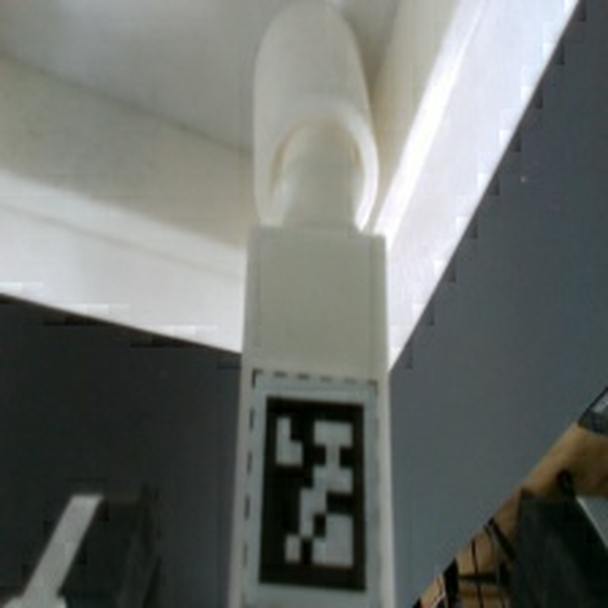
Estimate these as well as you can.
| point (460, 158) observed depth | 11 centimeters |
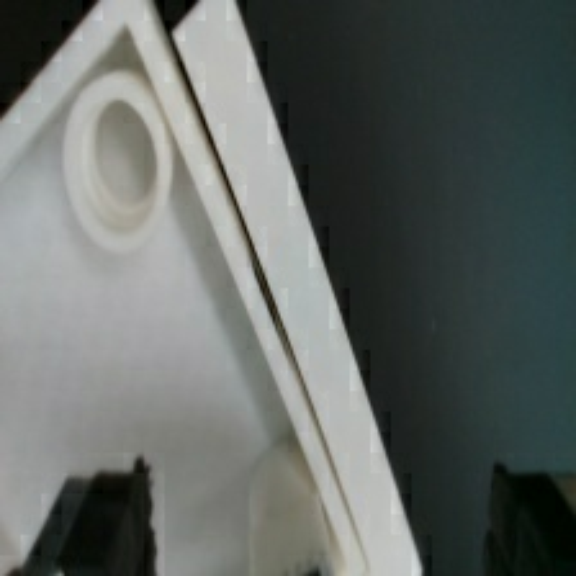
| point (541, 412) observed depth | 23 centimeters |
